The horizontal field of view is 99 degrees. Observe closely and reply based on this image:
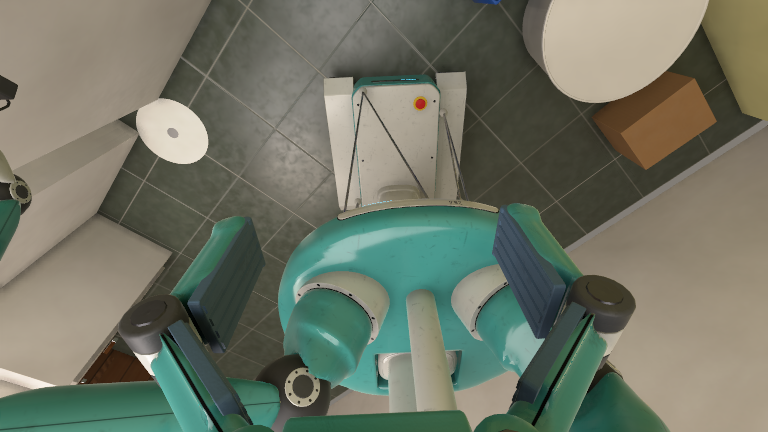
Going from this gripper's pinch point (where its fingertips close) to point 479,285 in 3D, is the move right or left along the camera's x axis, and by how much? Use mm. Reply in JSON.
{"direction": "right", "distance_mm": 157}

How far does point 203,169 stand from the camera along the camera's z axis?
1.472 metres

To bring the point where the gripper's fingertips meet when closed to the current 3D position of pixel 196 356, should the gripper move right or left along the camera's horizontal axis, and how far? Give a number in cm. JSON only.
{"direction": "left", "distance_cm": 4.2}

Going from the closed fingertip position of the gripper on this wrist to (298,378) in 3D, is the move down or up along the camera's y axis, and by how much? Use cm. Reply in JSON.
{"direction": "down", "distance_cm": 20.2}

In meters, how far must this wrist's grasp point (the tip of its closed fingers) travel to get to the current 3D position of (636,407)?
0.381

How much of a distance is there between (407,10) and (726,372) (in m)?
1.619

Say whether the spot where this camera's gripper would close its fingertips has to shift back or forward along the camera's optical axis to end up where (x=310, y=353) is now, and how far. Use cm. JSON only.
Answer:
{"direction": "forward", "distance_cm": 31.5}

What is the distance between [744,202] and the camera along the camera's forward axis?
1325 mm

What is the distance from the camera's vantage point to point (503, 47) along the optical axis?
4.031 ft

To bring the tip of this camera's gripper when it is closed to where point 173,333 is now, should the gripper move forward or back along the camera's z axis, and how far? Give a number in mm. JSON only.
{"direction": "back", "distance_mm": 52}

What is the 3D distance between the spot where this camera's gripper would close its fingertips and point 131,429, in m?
0.374

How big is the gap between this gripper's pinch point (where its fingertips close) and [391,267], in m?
0.421

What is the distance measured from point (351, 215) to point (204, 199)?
128.1 cm

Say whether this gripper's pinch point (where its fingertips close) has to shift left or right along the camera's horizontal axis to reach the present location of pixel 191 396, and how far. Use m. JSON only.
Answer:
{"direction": "left", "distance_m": 0.041}

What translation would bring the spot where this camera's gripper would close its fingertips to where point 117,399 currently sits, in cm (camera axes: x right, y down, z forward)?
(-27.0, 18.0, 20.3)

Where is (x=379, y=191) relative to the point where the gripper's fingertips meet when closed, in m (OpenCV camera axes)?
(-0.015, -0.102, 1.147)

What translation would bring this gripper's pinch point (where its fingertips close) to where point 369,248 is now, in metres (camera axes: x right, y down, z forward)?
(-0.020, 0.045, 0.394)

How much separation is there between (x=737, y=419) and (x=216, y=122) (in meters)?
2.067

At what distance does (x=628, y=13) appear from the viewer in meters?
0.919

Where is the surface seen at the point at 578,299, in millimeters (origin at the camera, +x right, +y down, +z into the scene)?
(52, 22, 88)
